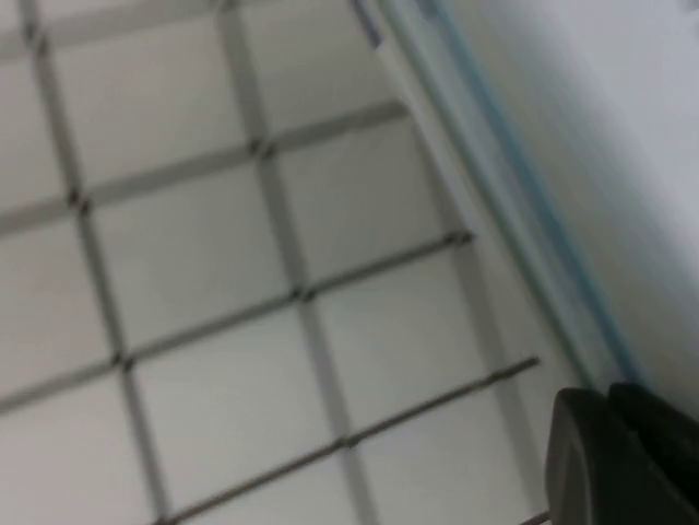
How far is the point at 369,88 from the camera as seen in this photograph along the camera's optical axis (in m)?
0.229

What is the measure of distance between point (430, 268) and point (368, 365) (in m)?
0.039

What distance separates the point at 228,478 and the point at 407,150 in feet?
0.399

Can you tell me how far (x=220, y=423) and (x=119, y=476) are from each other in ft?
0.099

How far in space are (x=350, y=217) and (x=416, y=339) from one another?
0.151 ft

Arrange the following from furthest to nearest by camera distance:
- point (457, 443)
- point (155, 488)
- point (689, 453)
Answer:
point (457, 443)
point (155, 488)
point (689, 453)

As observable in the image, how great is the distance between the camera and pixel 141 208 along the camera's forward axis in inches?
7.94

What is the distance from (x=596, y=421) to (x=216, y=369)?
0.126 m

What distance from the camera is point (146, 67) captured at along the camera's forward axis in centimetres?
20.9

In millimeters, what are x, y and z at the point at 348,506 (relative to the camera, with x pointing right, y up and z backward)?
(1, -71, -199)

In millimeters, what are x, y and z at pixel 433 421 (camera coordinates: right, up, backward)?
(28, -48, -211)

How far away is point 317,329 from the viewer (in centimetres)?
21.0

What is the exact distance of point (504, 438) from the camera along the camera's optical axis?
21.6cm

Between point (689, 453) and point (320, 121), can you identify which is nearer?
point (689, 453)

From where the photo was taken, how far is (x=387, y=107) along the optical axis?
229 millimetres

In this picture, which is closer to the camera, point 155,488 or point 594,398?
point 594,398

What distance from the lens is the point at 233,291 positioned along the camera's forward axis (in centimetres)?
20.3

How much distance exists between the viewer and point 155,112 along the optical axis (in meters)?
0.208

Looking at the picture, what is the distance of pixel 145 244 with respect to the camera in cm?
20.0

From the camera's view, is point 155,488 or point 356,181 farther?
point 356,181

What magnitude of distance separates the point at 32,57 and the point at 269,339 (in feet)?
0.364

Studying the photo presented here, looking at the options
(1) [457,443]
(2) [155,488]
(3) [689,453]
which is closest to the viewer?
(3) [689,453]

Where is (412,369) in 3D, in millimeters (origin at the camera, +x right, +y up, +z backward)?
(22, -32, -213)
